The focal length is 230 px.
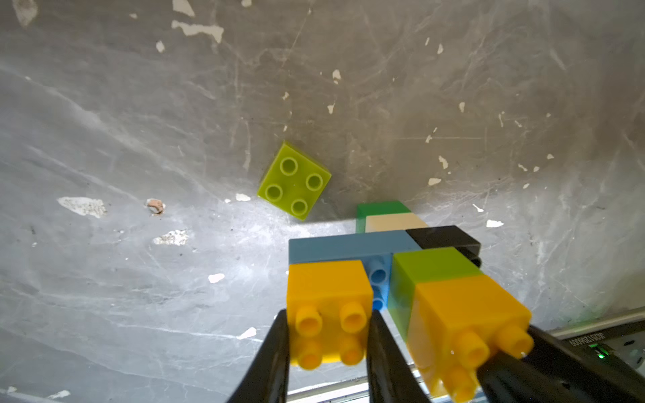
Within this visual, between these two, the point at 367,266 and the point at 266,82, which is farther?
the point at 266,82

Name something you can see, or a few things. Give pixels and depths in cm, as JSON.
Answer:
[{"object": "grey bench", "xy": [139, 122], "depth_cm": 12.1}, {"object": "blue crossbar", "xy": [342, 246], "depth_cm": 10.7}]

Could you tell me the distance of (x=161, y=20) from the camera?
4.29 inches

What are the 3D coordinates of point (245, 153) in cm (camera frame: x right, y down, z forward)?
(-4.7, -2.5, 13.5)

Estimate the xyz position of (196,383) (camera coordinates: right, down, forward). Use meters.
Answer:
(-0.106, 0.144, 0.186)

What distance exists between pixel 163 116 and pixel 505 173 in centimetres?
23.2

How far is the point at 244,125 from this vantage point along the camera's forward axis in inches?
5.13

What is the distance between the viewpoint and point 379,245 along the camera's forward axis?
0.108 m

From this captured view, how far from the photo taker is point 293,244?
0.110 m

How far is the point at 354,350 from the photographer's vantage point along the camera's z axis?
0.272 ft

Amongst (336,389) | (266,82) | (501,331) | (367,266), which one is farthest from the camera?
(336,389)

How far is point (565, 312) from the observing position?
0.239 metres

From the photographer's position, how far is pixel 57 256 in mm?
136

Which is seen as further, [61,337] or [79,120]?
[61,337]

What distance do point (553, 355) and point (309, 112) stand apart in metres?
0.139

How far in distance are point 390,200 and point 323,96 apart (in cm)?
8.0

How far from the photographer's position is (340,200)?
15.5cm

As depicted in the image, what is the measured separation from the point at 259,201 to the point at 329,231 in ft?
0.171
